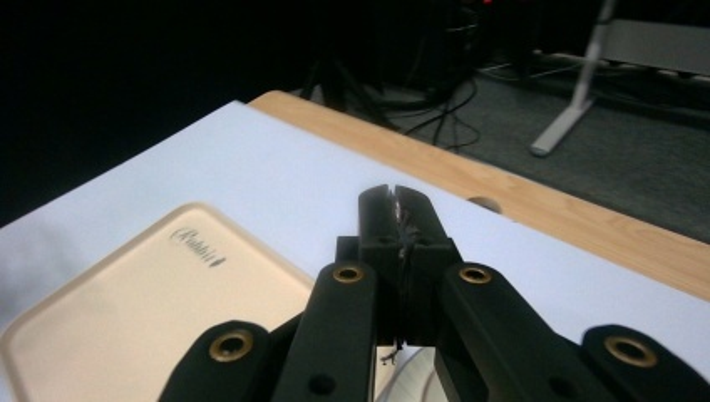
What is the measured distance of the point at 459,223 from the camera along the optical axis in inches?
17.55

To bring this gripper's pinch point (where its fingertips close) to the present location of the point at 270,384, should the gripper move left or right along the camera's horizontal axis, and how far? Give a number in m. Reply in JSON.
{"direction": "left", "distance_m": 0.022}

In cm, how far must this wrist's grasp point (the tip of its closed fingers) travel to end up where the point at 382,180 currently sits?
41.2

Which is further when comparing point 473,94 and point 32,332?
point 473,94

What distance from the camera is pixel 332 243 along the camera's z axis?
0.449 metres

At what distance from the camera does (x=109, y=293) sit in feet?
1.431

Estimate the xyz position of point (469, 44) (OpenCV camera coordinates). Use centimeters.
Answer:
(59.6, -80.6, 187.2)

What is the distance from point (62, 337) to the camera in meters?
0.400

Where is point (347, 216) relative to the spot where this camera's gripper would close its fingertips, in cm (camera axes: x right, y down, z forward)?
(-1.8, 1.5, 36.8)

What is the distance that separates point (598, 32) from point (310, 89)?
1192 mm

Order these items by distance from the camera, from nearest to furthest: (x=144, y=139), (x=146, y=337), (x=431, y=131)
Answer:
1. (x=146, y=337)
2. (x=144, y=139)
3. (x=431, y=131)

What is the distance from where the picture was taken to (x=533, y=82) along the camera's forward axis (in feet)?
6.013

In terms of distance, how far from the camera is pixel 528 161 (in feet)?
4.705

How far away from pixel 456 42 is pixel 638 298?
5.595 feet

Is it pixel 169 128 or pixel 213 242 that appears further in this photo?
pixel 169 128

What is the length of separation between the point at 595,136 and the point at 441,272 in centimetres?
172.8

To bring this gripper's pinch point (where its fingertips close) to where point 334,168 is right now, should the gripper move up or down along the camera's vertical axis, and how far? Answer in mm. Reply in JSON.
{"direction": "up", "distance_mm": 56}

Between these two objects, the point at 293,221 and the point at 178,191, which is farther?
the point at 178,191

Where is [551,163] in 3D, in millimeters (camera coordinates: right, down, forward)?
(768, -145, 1409)

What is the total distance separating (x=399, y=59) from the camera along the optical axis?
163.8 cm

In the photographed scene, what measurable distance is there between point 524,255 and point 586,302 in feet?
0.239

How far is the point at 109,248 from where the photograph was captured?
49.3 centimetres

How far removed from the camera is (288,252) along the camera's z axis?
449 mm

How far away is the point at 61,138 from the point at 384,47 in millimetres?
1242

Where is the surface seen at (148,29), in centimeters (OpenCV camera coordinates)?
(-61.2, -50.8, 107.2)

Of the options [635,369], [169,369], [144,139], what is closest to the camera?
[635,369]

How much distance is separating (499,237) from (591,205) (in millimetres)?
144
